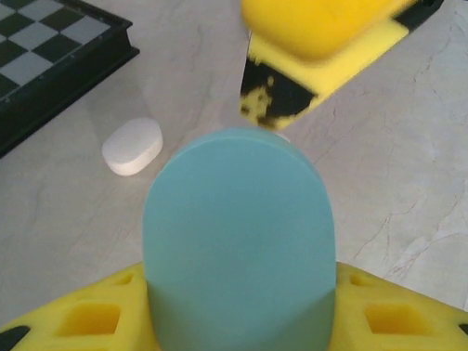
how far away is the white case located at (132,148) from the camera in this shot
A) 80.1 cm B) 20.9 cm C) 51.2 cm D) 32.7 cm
D)
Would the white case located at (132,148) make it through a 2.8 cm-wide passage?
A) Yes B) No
B)
